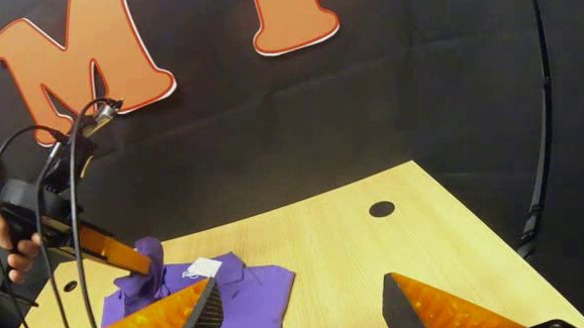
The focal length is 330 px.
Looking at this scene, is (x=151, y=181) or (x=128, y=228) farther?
(x=128, y=228)

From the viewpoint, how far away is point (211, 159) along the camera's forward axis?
66.1 cm

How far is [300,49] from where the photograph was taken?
1.799ft

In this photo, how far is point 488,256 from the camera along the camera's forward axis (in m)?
0.422

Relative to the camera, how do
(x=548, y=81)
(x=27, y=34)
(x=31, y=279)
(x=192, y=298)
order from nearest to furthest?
1. (x=192, y=298)
2. (x=27, y=34)
3. (x=548, y=81)
4. (x=31, y=279)

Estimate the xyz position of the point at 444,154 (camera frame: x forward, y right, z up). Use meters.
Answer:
(0.727, 0.368, 0.021)

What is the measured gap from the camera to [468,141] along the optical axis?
699mm

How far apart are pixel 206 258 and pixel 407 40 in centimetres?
64.8

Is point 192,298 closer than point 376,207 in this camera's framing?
Yes

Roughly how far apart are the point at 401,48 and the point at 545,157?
0.564 metres

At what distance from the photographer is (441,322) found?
0.098 m

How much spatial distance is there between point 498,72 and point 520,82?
0.250 feet

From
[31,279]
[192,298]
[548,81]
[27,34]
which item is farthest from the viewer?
[31,279]

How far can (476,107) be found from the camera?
0.646 meters

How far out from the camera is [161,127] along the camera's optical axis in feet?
1.936

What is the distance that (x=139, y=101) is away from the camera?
54.5 centimetres

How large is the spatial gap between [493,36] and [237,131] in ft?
1.946

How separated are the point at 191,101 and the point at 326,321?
48.1 cm

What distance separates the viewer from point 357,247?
0.567 metres

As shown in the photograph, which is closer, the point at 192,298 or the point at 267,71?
the point at 192,298

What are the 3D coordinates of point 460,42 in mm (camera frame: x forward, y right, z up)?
(565, 350, 279)

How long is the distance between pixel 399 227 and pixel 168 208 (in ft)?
1.686

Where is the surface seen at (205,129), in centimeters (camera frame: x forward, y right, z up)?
(61.4, -16.8, 7.5)
